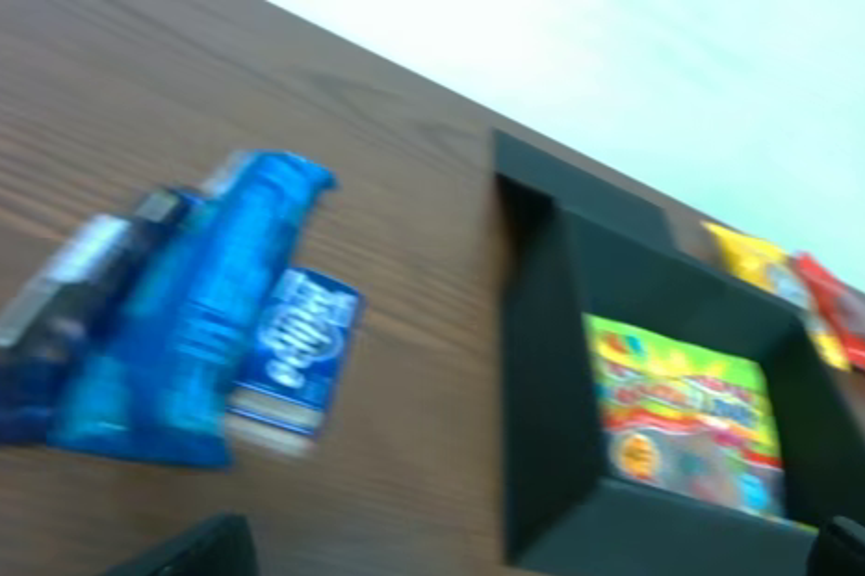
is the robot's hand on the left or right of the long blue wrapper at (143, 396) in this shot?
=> right
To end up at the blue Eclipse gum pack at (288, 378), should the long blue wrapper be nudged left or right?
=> right
